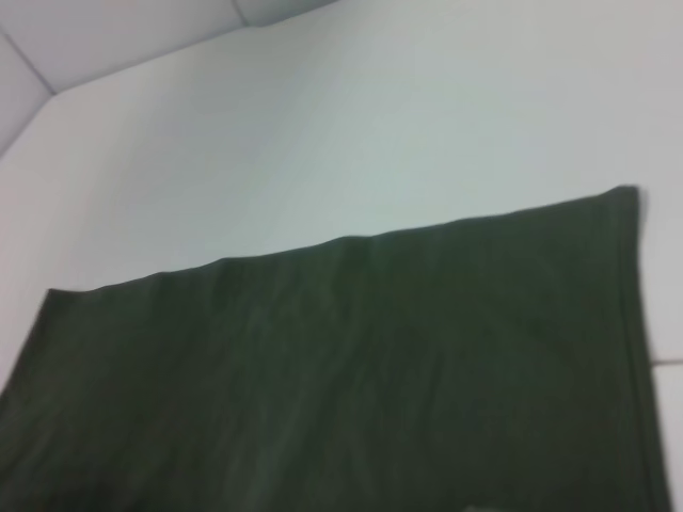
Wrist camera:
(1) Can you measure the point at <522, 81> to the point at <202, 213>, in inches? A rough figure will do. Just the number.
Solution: 13
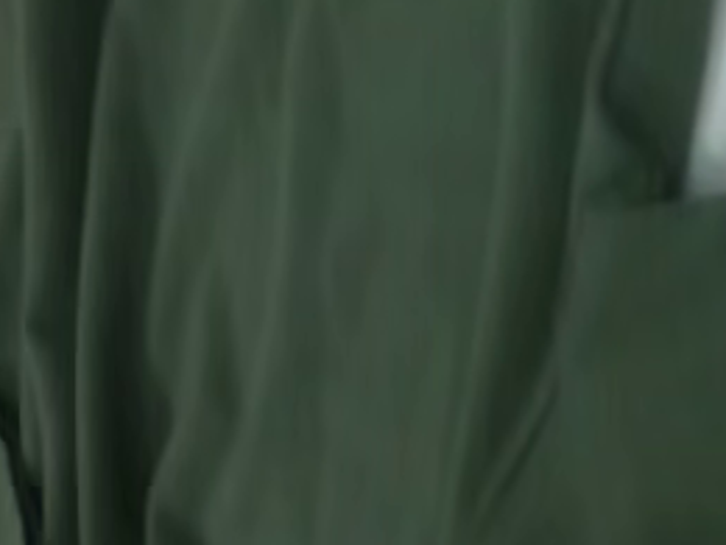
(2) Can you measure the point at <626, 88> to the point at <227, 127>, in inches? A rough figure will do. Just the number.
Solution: 5
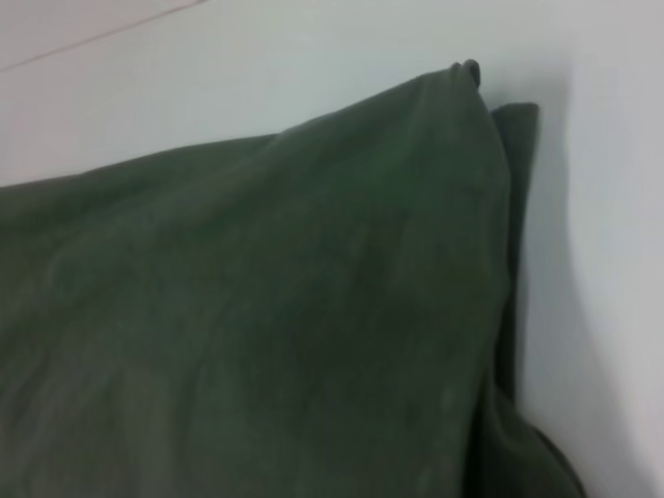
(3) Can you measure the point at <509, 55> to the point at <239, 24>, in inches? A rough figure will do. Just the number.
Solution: 8
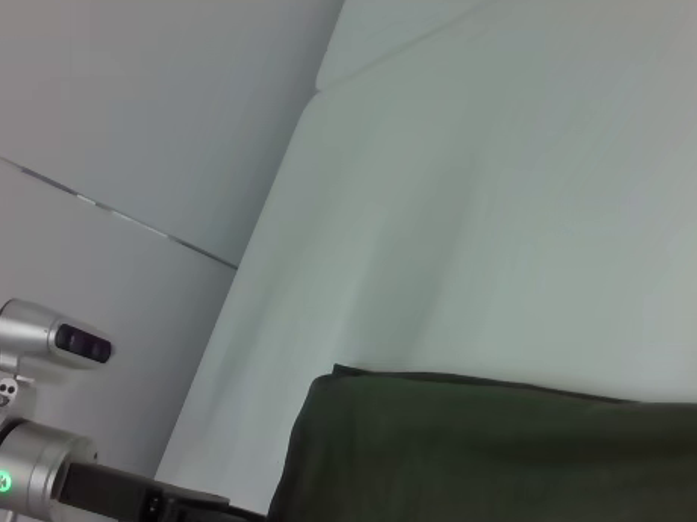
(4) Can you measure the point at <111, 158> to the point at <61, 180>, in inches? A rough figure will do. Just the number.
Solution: 2
